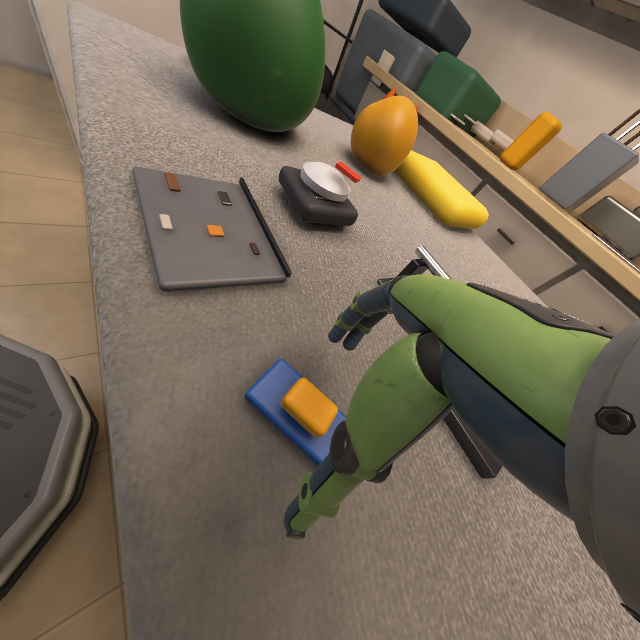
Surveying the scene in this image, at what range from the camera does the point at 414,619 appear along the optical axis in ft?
0.56

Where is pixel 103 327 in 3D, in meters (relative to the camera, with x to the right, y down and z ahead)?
(-0.186, 0.006, 0.199)

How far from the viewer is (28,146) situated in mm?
1160

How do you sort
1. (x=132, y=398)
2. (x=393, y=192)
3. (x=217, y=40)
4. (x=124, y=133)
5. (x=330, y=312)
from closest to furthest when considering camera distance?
(x=132, y=398) → (x=330, y=312) → (x=124, y=133) → (x=217, y=40) → (x=393, y=192)

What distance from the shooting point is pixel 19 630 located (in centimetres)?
49.3

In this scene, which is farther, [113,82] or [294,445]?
[113,82]

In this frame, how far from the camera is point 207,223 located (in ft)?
0.95

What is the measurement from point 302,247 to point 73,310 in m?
1.01

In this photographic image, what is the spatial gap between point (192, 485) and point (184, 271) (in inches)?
7.43

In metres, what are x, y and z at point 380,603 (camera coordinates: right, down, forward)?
(0.044, 0.207, 0.169)

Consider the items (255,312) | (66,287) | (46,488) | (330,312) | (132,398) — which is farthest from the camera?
(66,287)

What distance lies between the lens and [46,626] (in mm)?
508

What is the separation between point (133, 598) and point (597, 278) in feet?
5.73

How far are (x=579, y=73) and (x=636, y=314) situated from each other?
1685 millimetres

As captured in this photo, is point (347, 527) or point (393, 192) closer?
point (347, 527)

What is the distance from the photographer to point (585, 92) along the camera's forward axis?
1503 mm

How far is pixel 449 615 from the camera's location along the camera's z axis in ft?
0.60

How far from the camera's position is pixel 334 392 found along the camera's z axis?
0.25 metres

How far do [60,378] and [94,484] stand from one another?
0.34 meters

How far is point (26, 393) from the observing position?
507 mm

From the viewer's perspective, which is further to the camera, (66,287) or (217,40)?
(66,287)

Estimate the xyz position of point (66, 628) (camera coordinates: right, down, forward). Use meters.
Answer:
(-0.566, 0.689, 0.517)
